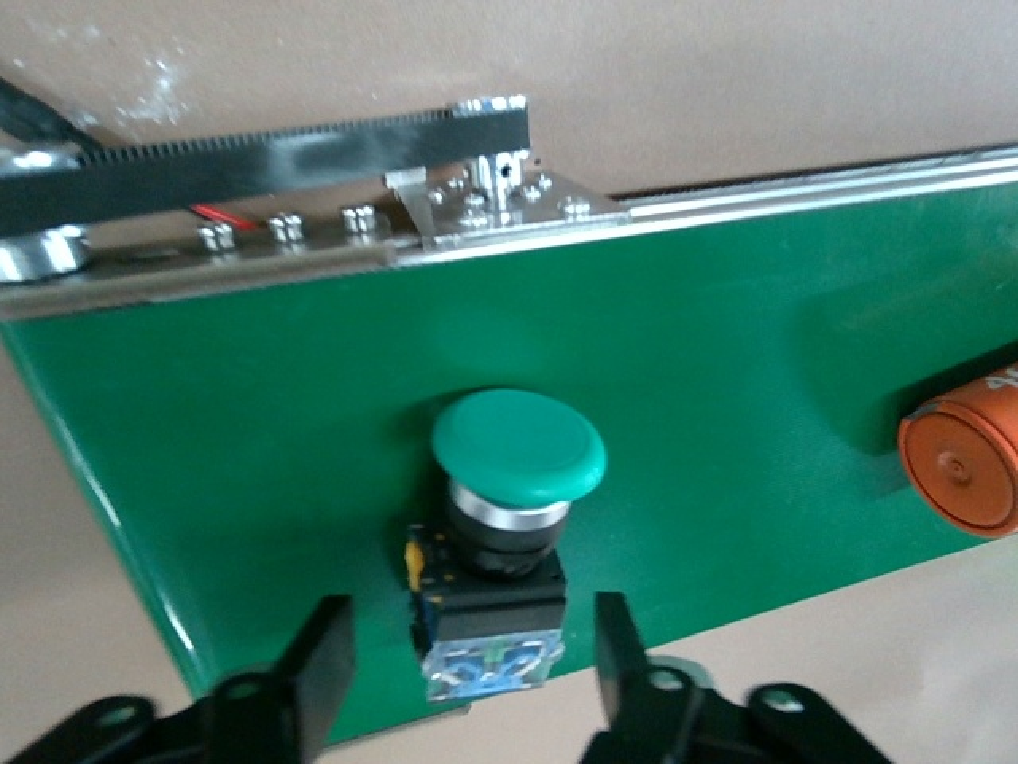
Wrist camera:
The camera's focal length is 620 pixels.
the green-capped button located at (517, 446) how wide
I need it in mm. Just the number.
39

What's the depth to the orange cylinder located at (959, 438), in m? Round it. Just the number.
0.18

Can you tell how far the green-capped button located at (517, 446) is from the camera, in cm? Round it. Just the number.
14

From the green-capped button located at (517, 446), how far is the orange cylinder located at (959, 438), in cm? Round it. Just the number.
14

